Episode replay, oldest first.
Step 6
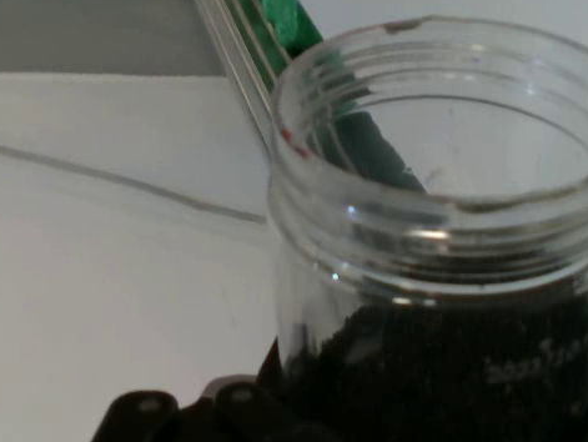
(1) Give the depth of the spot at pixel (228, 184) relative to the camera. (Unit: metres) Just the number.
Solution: 0.79
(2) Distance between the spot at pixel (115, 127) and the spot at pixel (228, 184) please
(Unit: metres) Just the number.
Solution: 0.14
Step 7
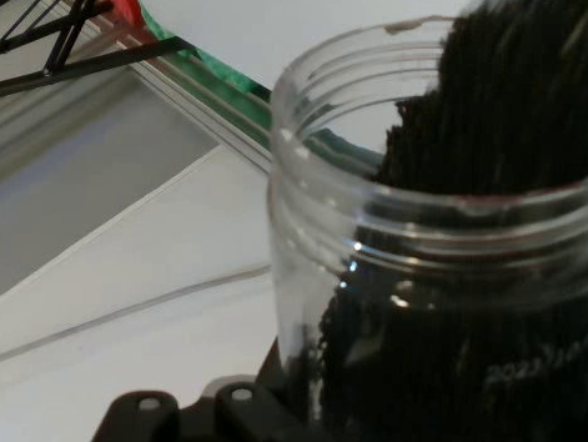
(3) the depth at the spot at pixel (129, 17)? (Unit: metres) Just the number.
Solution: 1.09
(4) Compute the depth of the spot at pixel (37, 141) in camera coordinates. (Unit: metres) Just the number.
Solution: 1.08
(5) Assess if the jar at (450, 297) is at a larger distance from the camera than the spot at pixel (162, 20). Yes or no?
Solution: no
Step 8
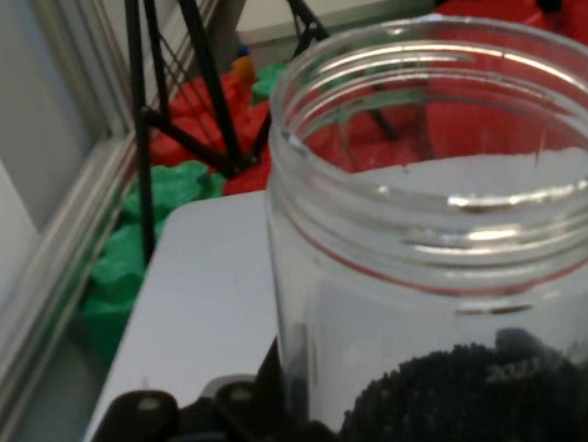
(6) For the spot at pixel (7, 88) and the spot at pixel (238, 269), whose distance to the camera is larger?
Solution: spot at pixel (7, 88)
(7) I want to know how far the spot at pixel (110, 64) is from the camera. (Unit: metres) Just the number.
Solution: 1.15
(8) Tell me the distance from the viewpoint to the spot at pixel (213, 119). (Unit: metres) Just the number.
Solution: 1.23
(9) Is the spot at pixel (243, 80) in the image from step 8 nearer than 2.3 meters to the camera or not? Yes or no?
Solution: yes
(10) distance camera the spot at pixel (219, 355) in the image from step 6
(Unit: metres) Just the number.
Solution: 0.64
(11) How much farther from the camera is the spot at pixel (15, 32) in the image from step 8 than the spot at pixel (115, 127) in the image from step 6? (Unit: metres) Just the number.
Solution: 0.18
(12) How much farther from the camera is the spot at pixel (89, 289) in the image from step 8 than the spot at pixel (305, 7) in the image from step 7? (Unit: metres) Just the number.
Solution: 0.46
